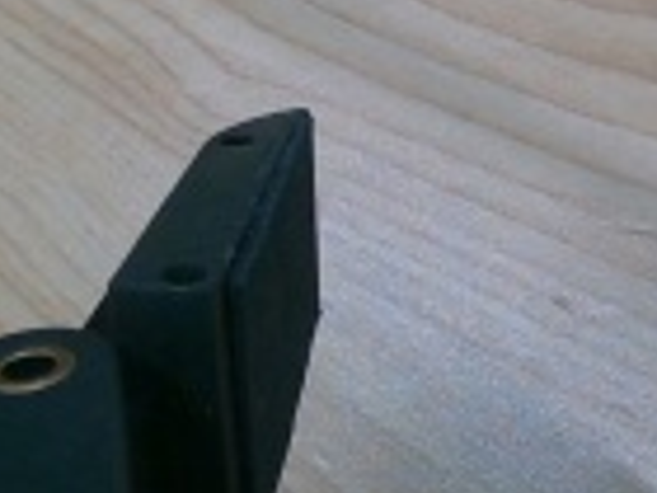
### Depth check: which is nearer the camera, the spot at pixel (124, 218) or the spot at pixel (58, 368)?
the spot at pixel (58, 368)

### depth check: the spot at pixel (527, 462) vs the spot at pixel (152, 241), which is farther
the spot at pixel (527, 462)

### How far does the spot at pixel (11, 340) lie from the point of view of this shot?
7.4 centimetres

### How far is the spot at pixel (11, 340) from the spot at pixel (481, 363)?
7.3 centimetres

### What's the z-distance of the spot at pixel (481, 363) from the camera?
13.3 centimetres

